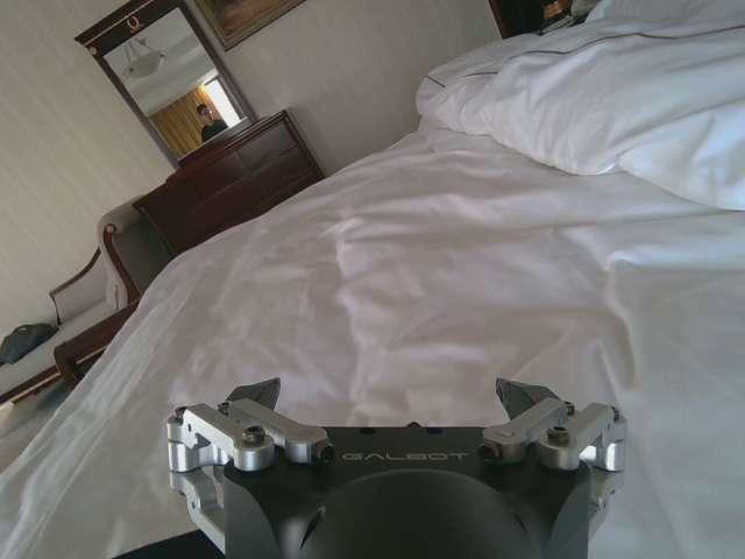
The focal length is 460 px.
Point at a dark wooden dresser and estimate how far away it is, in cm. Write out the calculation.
Pixel: (260, 165)
Edge pixels: (154, 226), (301, 139)
Size in the image = √((301 − 154)² + (226 − 139)²) = 171 px
Physical size ≈ 113.3 cm
Depth = focal length × physical size / size in the image = 460 × 113.3 / 171 = 304.8 cm
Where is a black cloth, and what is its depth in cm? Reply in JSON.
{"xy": [211, 131], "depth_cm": 321.9}
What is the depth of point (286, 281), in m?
0.812
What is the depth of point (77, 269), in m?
3.512
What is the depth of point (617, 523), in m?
0.232
